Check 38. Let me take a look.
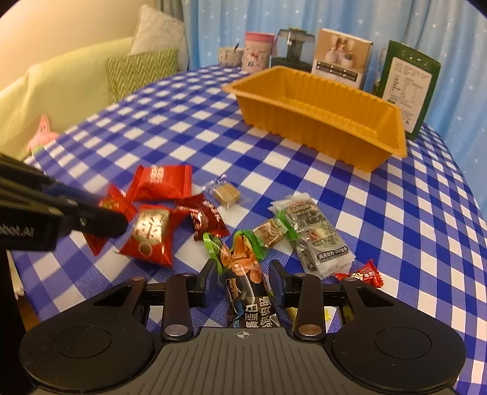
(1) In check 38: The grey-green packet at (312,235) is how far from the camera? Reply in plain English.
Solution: I'd estimate 18.3 centimetres.
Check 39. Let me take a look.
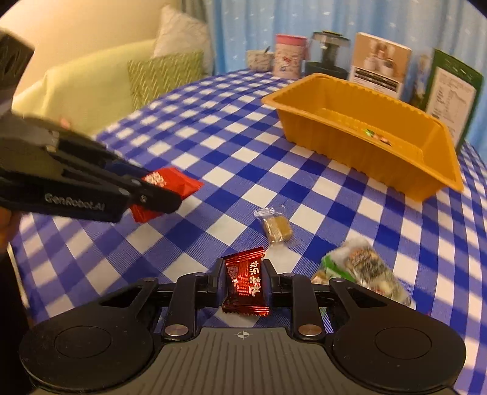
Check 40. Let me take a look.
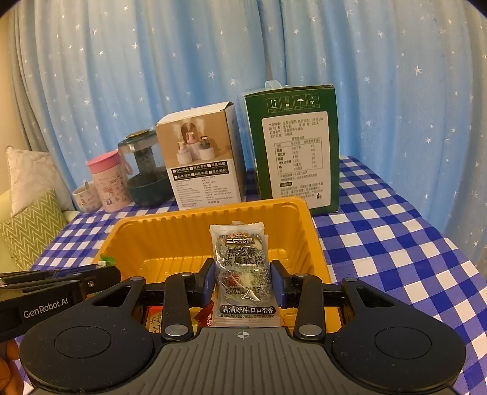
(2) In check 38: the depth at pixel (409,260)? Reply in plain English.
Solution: Pixel (409,260) sits about 19.1 centimetres away.
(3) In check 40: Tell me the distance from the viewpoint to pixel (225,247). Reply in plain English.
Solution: Its depth is about 14.2 centimetres.
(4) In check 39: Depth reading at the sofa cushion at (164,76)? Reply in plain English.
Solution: Its depth is about 99.4 centimetres.
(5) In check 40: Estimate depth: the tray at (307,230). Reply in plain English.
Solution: Its depth is about 23.1 centimetres.
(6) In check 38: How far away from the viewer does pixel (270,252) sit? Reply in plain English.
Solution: I'd estimate 19.5 centimetres.
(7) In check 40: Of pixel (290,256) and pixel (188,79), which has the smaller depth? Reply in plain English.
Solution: The closer one is pixel (290,256).
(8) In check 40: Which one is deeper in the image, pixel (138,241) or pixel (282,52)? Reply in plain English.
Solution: Pixel (282,52) is further away.
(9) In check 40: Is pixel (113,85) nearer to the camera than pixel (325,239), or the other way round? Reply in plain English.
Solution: Pixel (325,239) sits closer.
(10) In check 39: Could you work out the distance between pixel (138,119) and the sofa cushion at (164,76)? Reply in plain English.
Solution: Roughly 83.7 centimetres in a straight line.
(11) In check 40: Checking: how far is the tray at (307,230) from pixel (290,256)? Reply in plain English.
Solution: Straight line: 6.0 centimetres.
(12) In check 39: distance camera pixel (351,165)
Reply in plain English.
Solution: Its depth is about 26.8 centimetres.
